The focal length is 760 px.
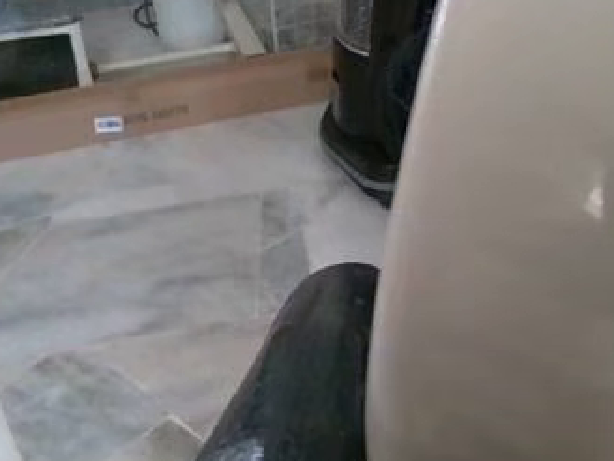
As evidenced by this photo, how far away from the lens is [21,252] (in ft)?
3.979

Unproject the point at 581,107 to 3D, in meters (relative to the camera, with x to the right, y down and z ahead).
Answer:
(0.027, -0.012, 0.074)

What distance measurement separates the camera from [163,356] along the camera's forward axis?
3.368 ft

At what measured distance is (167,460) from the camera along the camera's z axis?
0.903 metres

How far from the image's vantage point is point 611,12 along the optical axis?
0.071 meters

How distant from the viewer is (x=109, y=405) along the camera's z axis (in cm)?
97.1

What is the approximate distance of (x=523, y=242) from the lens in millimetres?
82

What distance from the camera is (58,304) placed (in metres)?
1.119

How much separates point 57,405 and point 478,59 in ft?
3.243

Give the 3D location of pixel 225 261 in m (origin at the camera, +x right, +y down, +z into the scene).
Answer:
(-0.122, 0.048, 1.165)

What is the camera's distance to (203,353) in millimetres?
1027

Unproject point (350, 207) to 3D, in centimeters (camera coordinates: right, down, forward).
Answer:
(7.3, -3.7, 124.4)

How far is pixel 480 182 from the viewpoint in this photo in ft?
0.271

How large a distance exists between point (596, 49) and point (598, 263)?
22mm
